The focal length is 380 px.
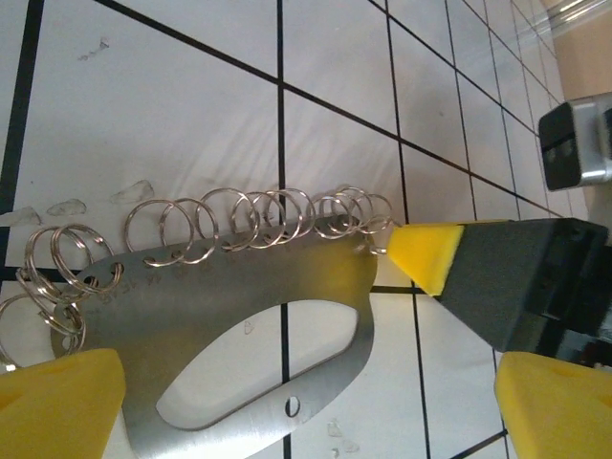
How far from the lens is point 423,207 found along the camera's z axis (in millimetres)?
256

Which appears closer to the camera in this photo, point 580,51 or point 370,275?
point 370,275

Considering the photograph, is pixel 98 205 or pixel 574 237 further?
pixel 574 237

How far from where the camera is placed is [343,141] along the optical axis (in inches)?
8.37

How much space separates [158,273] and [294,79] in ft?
0.40

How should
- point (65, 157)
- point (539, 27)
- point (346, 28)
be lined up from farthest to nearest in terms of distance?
point (539, 27) → point (346, 28) → point (65, 157)

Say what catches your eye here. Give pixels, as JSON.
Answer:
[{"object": "keyring", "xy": [239, 325]}]

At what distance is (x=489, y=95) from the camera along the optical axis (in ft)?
1.26

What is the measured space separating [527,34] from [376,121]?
18.04 inches

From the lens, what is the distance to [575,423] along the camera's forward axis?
0.225 feet

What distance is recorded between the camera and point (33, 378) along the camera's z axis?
0.07 metres

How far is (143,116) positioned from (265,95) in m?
0.06

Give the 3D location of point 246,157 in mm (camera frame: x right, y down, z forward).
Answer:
(-25, -32, 165)

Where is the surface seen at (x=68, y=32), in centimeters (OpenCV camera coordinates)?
(-7.9, -6.7, 12.6)

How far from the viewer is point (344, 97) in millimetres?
221

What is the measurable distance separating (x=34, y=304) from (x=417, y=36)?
0.31 metres

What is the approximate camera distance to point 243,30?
0.585ft

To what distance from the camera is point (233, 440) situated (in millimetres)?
137
